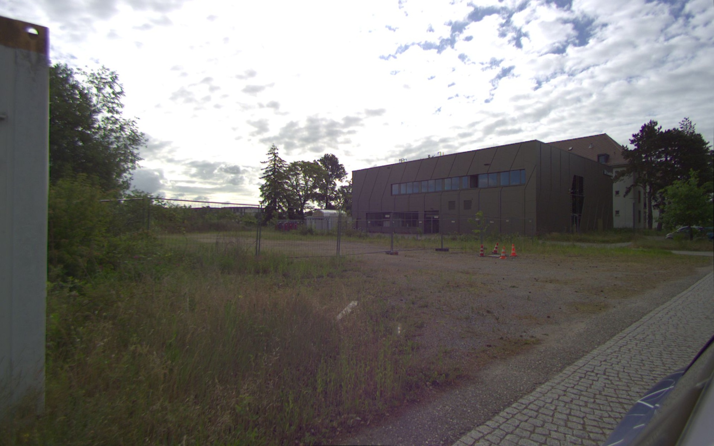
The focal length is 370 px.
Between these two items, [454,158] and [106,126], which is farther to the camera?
[454,158]

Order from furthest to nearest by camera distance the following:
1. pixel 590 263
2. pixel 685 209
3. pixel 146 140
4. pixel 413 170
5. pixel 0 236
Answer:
pixel 413 170 → pixel 685 209 → pixel 590 263 → pixel 146 140 → pixel 0 236

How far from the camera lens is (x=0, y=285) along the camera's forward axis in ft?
8.24

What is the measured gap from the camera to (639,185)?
64.9 m

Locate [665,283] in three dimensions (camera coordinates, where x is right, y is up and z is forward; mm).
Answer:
(8129, -1607, 9579)

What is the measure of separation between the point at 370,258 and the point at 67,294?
1062 cm

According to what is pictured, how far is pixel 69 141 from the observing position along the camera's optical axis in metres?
10.5

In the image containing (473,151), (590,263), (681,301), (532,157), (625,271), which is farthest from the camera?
(473,151)

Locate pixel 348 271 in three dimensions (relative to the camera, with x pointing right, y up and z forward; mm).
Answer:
(-109, -1545, 11307)

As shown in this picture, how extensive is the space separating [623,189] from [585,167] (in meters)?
25.3

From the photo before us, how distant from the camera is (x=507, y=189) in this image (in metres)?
41.1

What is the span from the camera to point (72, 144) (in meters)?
12.9

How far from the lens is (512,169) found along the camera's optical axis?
134 ft

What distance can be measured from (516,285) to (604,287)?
7.13 ft

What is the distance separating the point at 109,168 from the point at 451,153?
40946 millimetres

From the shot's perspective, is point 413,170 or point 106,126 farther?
point 413,170

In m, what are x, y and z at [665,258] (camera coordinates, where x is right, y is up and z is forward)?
(14.33, -1.74, 16.87)

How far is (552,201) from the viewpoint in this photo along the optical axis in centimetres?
4085

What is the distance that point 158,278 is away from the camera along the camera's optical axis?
7073 mm

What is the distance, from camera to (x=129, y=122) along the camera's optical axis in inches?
499

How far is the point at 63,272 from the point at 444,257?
12976 mm

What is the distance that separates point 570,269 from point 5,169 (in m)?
13.8

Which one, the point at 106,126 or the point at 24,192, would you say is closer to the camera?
the point at 24,192
